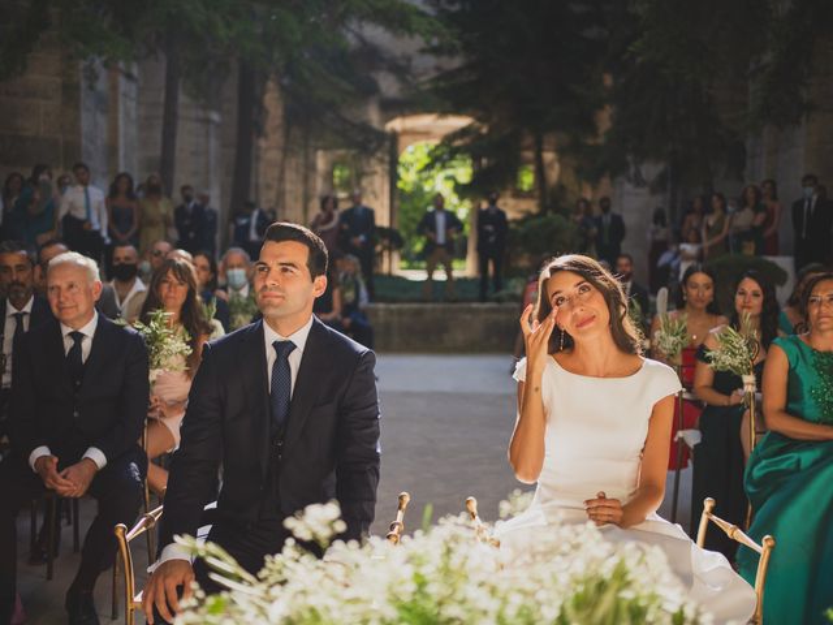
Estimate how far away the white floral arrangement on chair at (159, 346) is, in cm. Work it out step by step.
Edges: (157, 309), (176, 370)
Physical size ~ 31.4 cm
Apparent size = sqrt((176 - 157)**2 + (370 - 309)**2) = 64 px
Focal length ~ 1130 px
Depth = focal length * physical size / apparent size = 1130 * 31.4 / 64 = 554.4 cm
